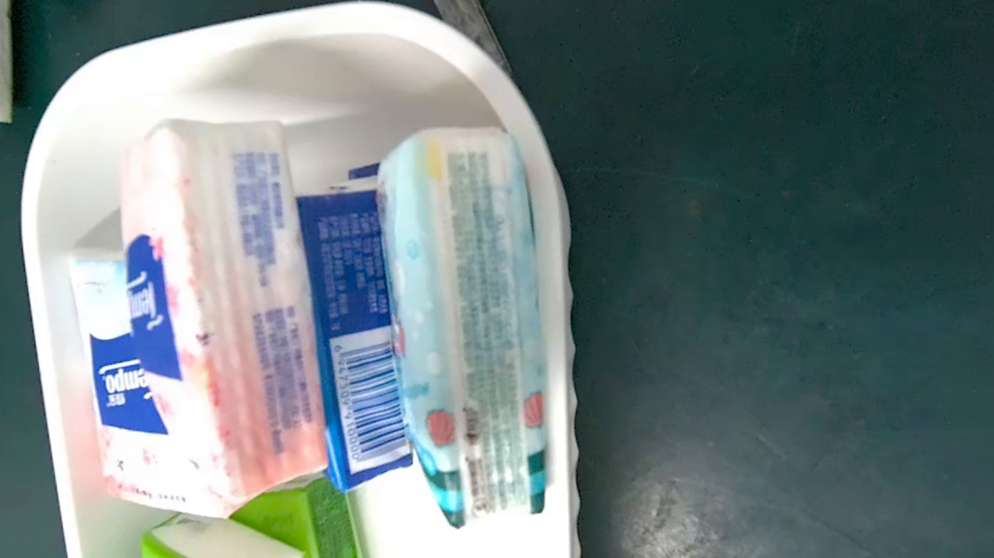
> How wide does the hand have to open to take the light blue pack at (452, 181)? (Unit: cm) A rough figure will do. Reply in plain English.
A grasp on the light blue pack at (452, 181) requires a jaw opening of about 3 cm.
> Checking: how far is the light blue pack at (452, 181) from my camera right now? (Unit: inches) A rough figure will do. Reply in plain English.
The light blue pack at (452, 181) lies at roughly 5 in from the camera.
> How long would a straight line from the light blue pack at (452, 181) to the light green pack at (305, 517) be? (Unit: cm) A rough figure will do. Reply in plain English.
The 3D distance between the light blue pack at (452, 181) and the light green pack at (305, 517) comes to 14 cm.
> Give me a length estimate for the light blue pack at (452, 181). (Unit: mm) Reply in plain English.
Judging from the image, the light blue pack at (452, 181) is about 74 mm long.
